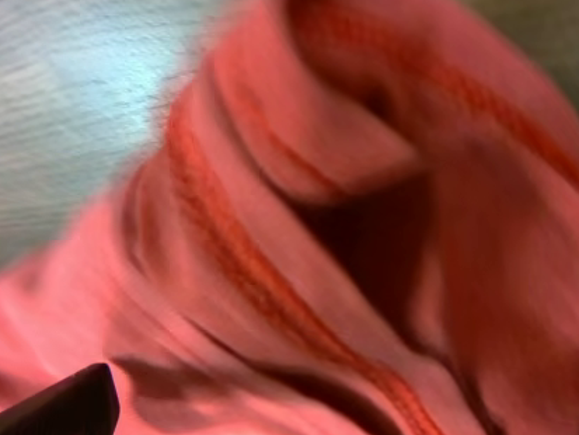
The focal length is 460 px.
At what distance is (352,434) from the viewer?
8.6 centimetres

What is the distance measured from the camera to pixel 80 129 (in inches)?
5.04

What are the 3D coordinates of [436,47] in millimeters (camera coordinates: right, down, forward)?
(24, -28, 72)

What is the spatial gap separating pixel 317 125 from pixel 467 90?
25mm

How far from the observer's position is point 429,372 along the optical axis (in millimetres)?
76

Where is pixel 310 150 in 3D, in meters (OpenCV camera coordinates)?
(0.004, -0.011, 0.073)

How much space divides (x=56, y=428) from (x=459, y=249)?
7.3cm

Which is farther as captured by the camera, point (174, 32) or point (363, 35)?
point (174, 32)

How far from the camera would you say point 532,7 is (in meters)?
0.073

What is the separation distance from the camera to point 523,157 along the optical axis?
7.0cm

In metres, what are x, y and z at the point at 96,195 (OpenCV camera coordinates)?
(-0.053, -0.006, 0.132)

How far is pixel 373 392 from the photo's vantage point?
0.081m

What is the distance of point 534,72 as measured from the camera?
7.0 centimetres

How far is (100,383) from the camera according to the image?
93 mm

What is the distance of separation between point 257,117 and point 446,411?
0.199ft

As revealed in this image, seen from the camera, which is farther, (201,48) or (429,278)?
(201,48)

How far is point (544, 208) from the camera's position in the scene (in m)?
0.070

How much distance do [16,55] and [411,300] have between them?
122mm

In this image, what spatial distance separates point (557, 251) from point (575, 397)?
2.6 centimetres

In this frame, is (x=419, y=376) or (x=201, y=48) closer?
(x=419, y=376)
